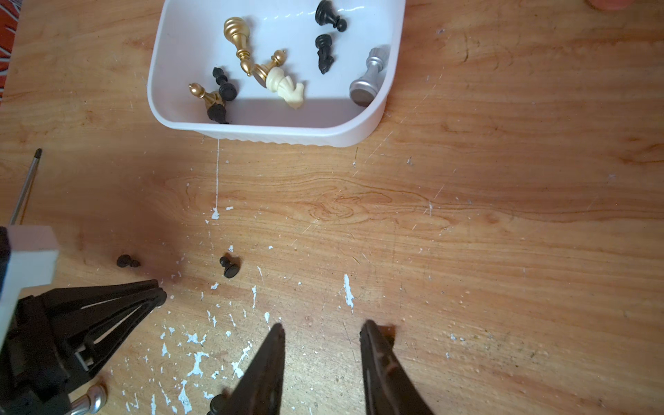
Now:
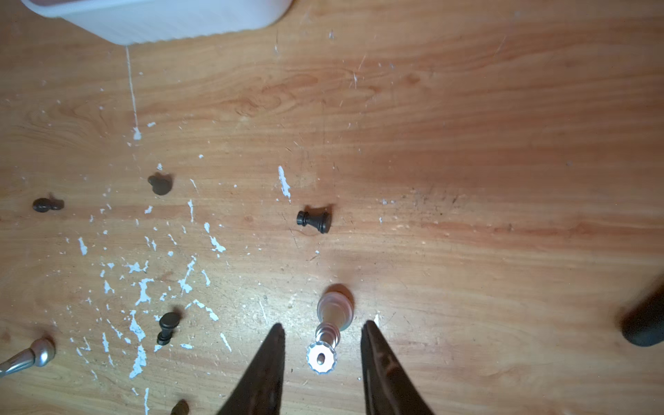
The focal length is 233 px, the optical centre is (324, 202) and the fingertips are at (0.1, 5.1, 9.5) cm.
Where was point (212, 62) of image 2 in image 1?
[293, 164]
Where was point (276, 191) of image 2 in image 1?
[339, 298]
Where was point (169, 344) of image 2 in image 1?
out of view
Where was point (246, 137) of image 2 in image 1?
[316, 239]
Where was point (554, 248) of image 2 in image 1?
out of view
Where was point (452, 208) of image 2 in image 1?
[529, 363]
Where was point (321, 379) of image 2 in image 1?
out of view
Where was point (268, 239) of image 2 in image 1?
[326, 344]
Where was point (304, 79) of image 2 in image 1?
[378, 196]
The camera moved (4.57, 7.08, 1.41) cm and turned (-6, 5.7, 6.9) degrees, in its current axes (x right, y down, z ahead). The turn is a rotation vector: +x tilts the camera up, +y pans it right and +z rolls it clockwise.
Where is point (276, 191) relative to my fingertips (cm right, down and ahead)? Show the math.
Match in image 1: (339, 298)
Lens distortion: small, but non-square pixels can throw off triangulation
Estimated depth ≈ 21.8 cm
Right of the camera = (x - centre x) · depth / focal length = (276 - 324) · 21.8 / 233 = -4.5 cm
Down from the camera = (y - centre y) · depth / focal length = (191 - 202) · 21.8 / 233 = -1.0 cm
From the fingertips = (right, down, depth) - fingertips = (-4.5, -1.0, 21.8) - (0.1, 5.1, 9.5) = (-4.6, -6.1, 12.3) cm
Between the fingers? no
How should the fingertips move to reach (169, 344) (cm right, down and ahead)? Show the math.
Match in image 1: out of view, so can't triangulate
Estimated depth ≈ 24.5 cm
Right of the camera ≈ -16.3 cm
Down from the camera ≈ 14.0 cm
From the fingertips = (right, down, depth) - fingertips = (-16.3, 14.0, 24.5) - (0.1, 5.1, 9.5) = (-16.4, 8.9, 15.0) cm
Between the fingers? no
